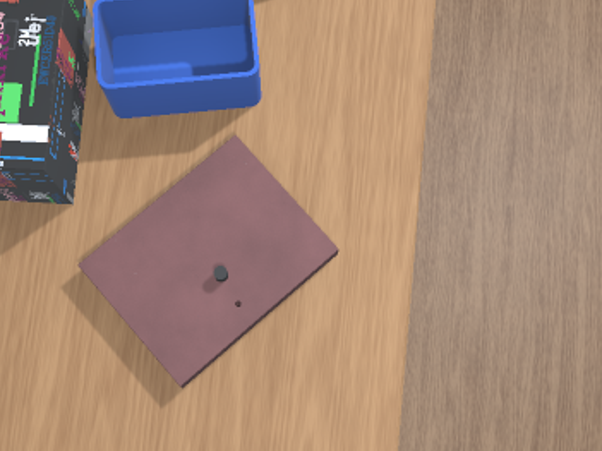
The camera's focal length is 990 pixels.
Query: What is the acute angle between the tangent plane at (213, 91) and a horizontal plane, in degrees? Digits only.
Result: 90
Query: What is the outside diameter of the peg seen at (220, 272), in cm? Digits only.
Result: 1.0
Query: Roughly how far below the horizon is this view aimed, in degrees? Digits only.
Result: 77
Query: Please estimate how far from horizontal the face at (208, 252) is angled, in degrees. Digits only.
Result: 0
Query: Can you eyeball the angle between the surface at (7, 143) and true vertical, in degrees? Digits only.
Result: 90
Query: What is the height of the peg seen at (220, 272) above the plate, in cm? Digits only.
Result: 1.2
